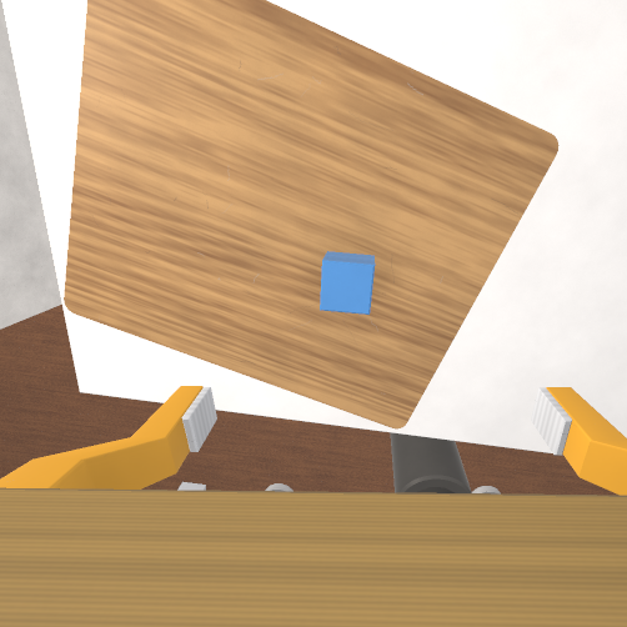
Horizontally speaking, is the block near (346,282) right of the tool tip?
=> no
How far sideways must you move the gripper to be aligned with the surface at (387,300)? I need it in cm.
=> Maybe 2.3 cm to the right.
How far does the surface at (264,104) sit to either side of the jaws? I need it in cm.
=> 8.3 cm to the left.
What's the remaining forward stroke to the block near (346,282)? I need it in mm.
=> Around 200 mm to go.
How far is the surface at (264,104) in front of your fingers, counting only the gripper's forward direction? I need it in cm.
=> About 24.8 cm, forward only.
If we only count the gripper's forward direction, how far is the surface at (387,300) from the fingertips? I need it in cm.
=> Close to 24.1 cm.
